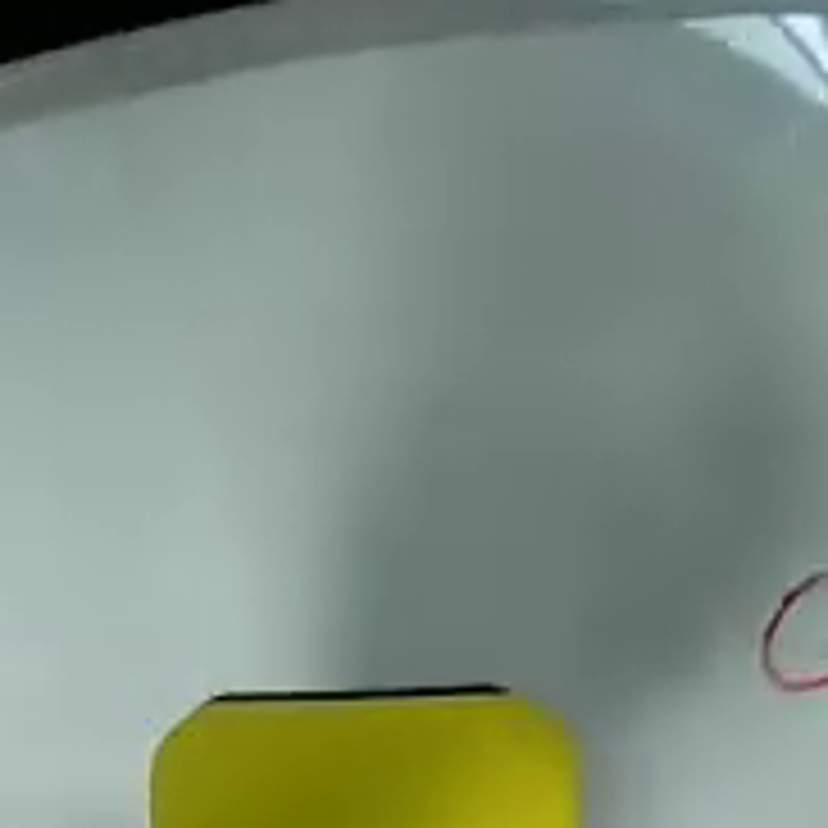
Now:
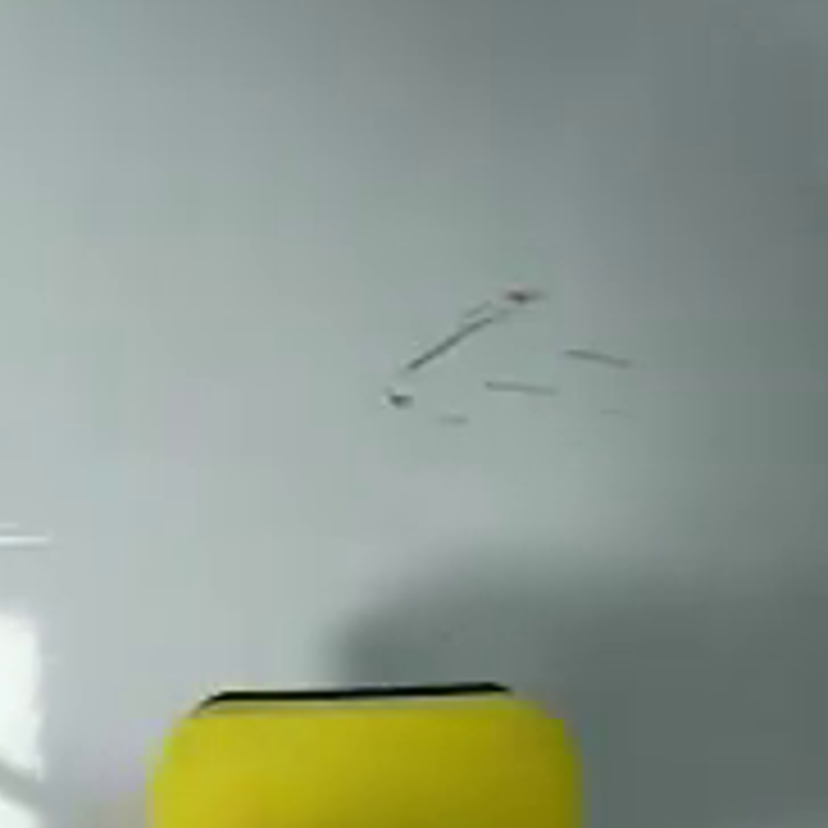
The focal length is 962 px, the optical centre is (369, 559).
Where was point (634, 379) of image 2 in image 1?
out of view
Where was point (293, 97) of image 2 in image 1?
out of view
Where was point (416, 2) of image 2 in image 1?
out of view
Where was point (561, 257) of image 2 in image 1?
out of view
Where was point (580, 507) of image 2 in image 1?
out of view
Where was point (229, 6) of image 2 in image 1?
out of view
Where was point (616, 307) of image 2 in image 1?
out of view
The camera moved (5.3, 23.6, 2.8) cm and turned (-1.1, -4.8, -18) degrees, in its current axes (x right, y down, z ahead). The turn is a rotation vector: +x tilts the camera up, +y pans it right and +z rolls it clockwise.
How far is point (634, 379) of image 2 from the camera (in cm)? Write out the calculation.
Match in image 1: out of view, so can't triangulate
Estimated depth ≈ 16.4 cm
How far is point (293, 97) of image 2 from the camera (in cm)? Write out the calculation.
Match in image 1: out of view, so can't triangulate
Estimated depth ≈ 16.3 cm
